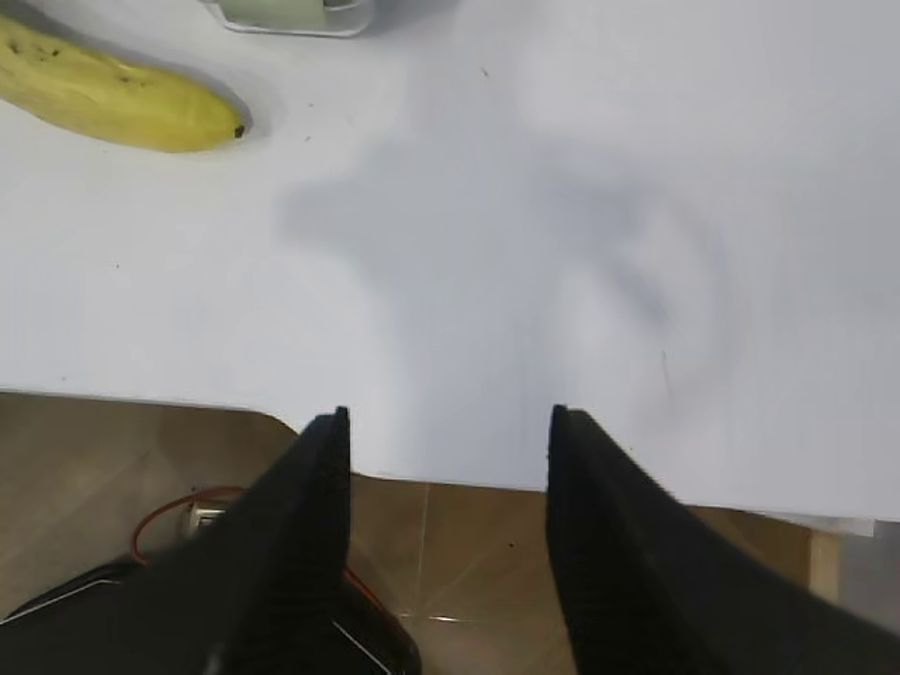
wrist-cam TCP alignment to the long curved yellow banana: left by 0.16 m, then up by 0.04 m
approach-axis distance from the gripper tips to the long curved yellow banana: 0.22 m
